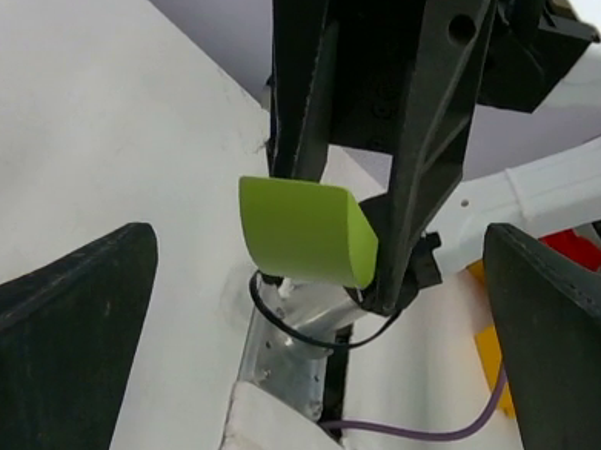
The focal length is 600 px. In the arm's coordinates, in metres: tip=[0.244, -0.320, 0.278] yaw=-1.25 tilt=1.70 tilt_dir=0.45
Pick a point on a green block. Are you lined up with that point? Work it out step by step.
Green block: pixel (308, 231)
Going straight down, the gripper lands: below the picture
Error right in the picture ≈ -0.008 m
Error up in the picture ≈ 0.003 m
Picture right, in the arm's axes = (cos(yaw), sin(yaw)) = (cos(-1.25), sin(-1.25)) = (0.315, -0.949)
Picture up, in the arm's axes = (-sin(yaw), cos(yaw)) = (0.949, 0.315)
Move = error right × picture right + error up × picture up = -0.008 × (0.315, -0.949) + 0.003 × (0.949, 0.315) = (0.000, 0.009) m
Target = tip + move = (0.244, -0.320) + (0.000, 0.009) = (0.244, -0.311) m
Distance to move = √(0.000² + 0.009²) = 0.009 m
Lined up (within 0.02 m)? 0.009 < 0.02, so yes
